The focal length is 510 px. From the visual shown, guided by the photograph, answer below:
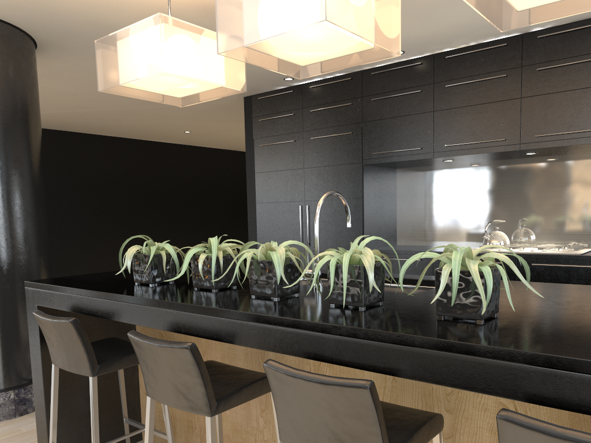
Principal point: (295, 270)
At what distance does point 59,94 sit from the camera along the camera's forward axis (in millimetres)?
5508

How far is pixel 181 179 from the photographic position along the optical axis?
9448 mm

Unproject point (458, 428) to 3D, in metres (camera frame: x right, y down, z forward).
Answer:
(0.60, 0.58, 1.88)

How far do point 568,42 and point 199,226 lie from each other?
7279 mm

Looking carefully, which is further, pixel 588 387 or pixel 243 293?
pixel 243 293

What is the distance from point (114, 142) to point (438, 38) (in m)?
5.98

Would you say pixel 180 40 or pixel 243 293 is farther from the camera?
pixel 180 40

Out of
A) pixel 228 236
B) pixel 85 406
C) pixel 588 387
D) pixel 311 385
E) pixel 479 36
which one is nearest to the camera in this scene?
pixel 588 387

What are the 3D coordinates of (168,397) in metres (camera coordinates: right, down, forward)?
(-0.47, 0.47, 1.90)

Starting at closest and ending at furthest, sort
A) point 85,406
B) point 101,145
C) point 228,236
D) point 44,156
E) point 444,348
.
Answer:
point 444,348, point 85,406, point 44,156, point 101,145, point 228,236

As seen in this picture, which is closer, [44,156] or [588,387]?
[588,387]

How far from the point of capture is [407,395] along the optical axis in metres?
2.00

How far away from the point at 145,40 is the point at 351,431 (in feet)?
6.48

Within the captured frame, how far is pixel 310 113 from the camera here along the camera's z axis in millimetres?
5218

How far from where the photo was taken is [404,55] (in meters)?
4.42

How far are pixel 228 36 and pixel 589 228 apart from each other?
3.68 metres

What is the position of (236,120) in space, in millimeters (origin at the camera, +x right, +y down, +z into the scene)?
(-837, -2123, 7206)

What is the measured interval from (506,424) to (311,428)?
1.89ft

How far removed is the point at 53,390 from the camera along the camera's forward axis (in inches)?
99.4

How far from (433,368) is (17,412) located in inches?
133

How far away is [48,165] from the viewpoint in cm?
753

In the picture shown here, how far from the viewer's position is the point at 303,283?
2.86m

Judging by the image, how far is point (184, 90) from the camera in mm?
2766
